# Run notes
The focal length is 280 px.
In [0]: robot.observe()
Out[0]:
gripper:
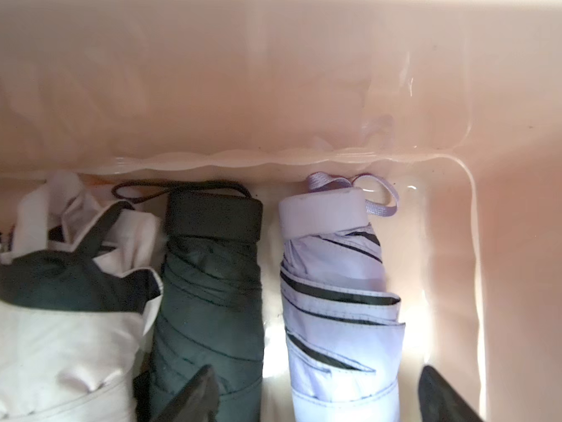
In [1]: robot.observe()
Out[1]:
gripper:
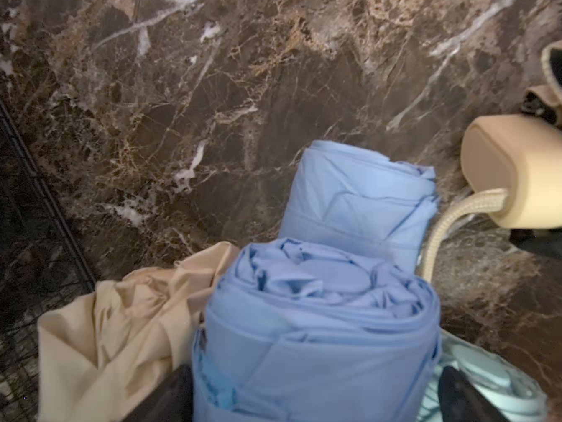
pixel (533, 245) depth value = 8.8 cm.
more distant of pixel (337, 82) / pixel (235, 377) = Pixel (337, 82).
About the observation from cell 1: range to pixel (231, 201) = 15.8 cm.
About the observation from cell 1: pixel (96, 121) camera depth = 18.2 cm.
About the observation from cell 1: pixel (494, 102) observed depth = 11.8 cm.
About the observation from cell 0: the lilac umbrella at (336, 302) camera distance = 14.7 cm.
